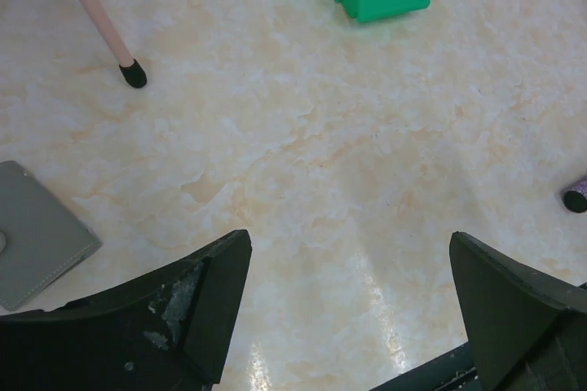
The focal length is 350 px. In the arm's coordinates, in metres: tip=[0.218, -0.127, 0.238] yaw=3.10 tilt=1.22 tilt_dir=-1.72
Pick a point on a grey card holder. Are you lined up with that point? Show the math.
Grey card holder: at (45, 240)
Going straight down, the gripper lands at: (279, 285)
Offset right in the image ≈ -0.197 m
Offset up in the image ≈ 0.026 m
Image right, in the arm's axes = (cos(yaw), sin(yaw)) = (cos(3.10), sin(3.10)) = (-0.999, 0.042)
Image up, in the arm's axes = (-sin(yaw), cos(yaw)) = (-0.042, -0.999)
Move = offset right · image right + offset up · image up = -0.197 · (-0.999, 0.042) + 0.026 · (-0.042, -0.999) = (0.196, -0.034) m
Goal = tip + move = (0.218, -0.127) + (0.196, -0.034) = (0.414, -0.161) m
Distance to move = √(0.196² + (-0.034)²) = 0.199 m
Lined up (within 0.02 m)? 0.199 ≥ 0.02, so no
